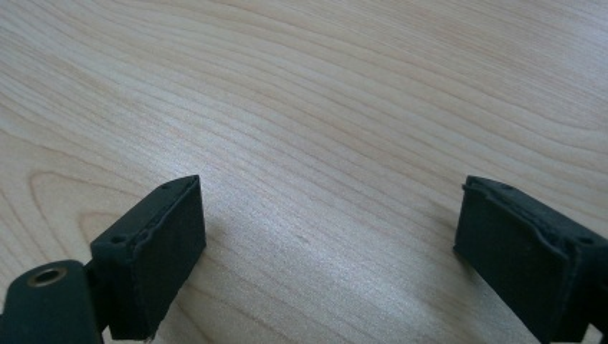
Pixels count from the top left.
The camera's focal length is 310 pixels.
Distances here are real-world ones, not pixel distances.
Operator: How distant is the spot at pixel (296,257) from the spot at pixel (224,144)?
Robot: 5.0 centimeters
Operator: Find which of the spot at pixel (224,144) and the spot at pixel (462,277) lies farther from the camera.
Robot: the spot at pixel (224,144)
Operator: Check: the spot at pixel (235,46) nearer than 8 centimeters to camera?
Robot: no
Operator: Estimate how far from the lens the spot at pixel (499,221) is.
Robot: 7.1 centimeters
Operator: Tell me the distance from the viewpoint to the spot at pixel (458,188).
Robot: 10.9 centimeters
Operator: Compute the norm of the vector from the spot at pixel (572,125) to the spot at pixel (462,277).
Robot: 8.1 centimeters
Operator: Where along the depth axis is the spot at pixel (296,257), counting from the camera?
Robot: 9.8 centimeters
